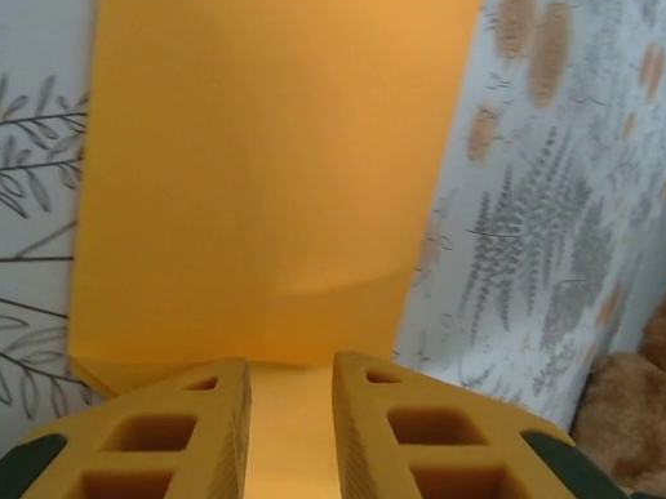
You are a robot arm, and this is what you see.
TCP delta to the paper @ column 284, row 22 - 0.2 cm left, then 5.9 cm up, then 2.8 cm forward.
